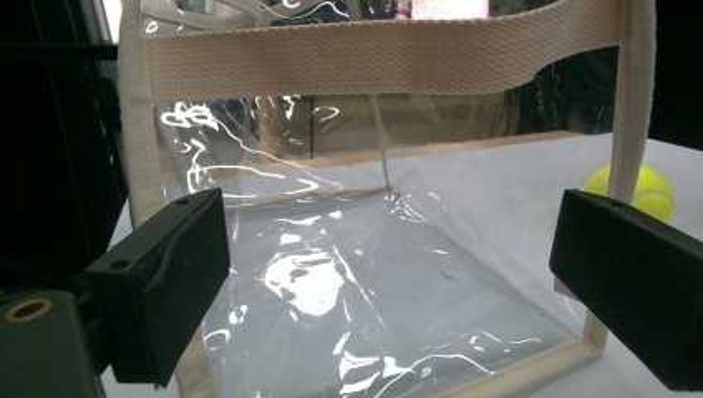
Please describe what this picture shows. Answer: The picture shows a transparent bag with beige fabric edging and a woven strap between two black gripper jaws, with a yellow-green tennis ball on the pale surface to the right.
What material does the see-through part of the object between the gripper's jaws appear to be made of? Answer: It appears to be made of clear, glossy plastic.
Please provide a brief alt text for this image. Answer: Clear beige-trimmed bag between black gripper jaws
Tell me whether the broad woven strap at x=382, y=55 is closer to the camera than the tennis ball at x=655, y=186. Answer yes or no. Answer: yes
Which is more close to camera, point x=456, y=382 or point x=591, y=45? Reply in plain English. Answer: point x=591, y=45
